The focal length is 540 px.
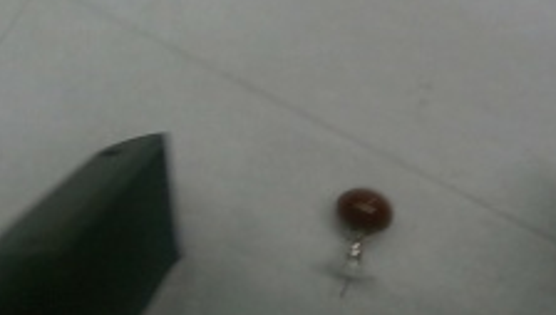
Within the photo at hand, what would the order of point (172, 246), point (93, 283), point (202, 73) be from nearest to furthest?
point (93, 283), point (172, 246), point (202, 73)

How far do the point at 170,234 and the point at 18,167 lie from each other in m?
0.049

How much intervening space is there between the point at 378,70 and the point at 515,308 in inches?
2.25

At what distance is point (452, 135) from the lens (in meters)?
0.112

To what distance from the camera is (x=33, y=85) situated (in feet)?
0.415

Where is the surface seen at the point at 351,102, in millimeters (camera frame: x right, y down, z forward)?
(16, -12, 116)

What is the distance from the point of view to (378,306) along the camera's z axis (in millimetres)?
109

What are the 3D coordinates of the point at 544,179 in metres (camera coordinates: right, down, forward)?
(0.056, 0.005, 0.108)

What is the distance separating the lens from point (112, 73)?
0.124 meters

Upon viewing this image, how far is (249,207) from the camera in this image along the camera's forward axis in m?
0.116

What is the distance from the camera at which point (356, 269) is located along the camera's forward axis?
111 mm

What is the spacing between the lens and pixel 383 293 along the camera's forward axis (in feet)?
0.358

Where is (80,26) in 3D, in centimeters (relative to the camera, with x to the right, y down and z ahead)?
(-4.4, -3.0, 12.7)

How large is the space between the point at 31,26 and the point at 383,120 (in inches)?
3.25

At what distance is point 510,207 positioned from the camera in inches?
4.26

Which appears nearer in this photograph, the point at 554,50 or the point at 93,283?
the point at 93,283

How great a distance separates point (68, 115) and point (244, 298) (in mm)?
55

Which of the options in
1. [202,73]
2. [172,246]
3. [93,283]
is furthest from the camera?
[202,73]

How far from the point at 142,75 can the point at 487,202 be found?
0.261ft

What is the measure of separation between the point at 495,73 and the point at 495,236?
36 mm

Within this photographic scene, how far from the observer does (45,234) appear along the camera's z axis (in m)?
0.065

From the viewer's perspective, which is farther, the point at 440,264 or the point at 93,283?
the point at 440,264
